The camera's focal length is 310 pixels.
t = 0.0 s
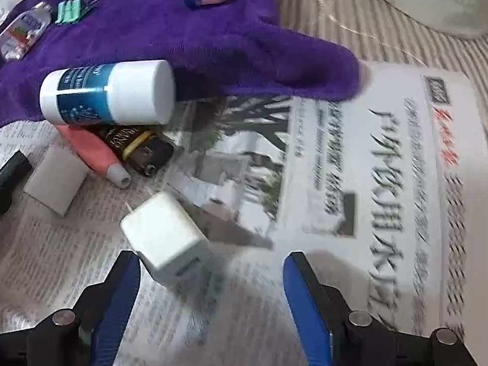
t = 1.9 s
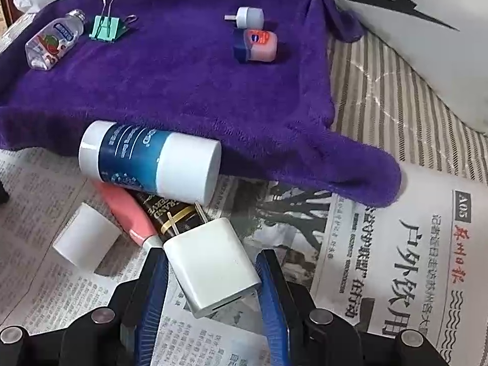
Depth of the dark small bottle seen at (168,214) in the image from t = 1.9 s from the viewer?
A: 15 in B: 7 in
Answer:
B
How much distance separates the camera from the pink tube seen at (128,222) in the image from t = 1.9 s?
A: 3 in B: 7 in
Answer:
B
